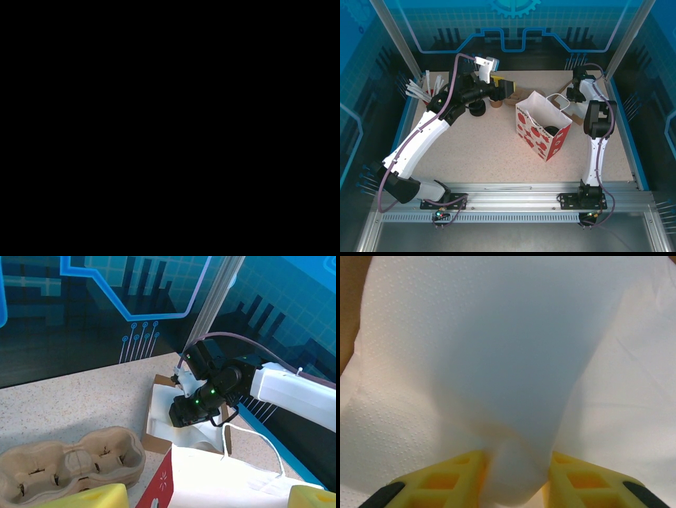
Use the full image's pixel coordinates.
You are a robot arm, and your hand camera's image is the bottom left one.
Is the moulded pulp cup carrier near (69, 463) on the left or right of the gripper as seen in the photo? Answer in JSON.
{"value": "left"}
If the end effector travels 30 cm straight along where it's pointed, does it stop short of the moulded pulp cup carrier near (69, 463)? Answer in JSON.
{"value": false}
